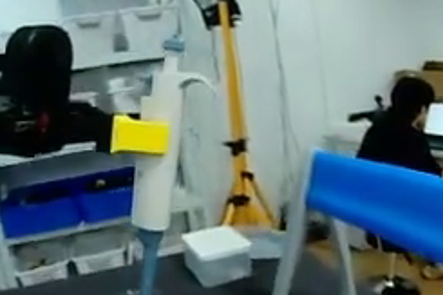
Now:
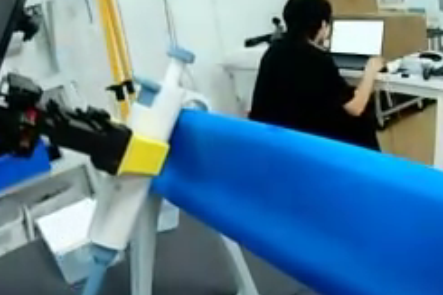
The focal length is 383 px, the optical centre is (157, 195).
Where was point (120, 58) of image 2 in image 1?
[238, 117]
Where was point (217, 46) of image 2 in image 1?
[323, 115]
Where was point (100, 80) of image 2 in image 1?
[218, 134]
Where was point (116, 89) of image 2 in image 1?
[233, 145]
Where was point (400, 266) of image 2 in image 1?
out of view
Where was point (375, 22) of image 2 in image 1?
out of view
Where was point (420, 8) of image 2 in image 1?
out of view
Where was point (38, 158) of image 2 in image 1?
hidden
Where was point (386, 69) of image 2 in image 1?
out of view
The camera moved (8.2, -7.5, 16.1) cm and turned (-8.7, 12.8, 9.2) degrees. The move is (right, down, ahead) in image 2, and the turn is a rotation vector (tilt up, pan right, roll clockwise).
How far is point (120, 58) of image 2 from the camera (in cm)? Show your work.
Same point in image 1: (238, 117)
Lens distortion: too large to triangulate
Depth ~ 177.6 cm
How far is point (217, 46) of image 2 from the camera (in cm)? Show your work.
Same point in image 1: (323, 115)
Lens distortion: too large to triangulate
Depth ~ 268.3 cm
